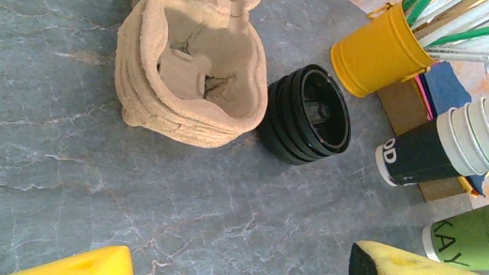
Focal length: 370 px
Suppose the image is rotated 180 degrees. Which of the stacked cups or the carrier would end up nearer the bottom edge?
The carrier.
If the carrier slides right in the image, does the sideways gap between it and the stacked cups get smaller?
Yes.
Is the stacked cups in the direction the gripper goes when it moves left in the camera image?
No.
If the two objects were actually the same size, which would look bigger in the image, the carrier or the stacked cups?
The carrier.
If the photo were rotated 90 degrees clockwise, which would be further right: the carrier or the stacked cups?
The carrier.
If this were one lens of a stereo pair, which would show the larger disparity between left and right images: the stacked cups or the carrier?
The carrier.
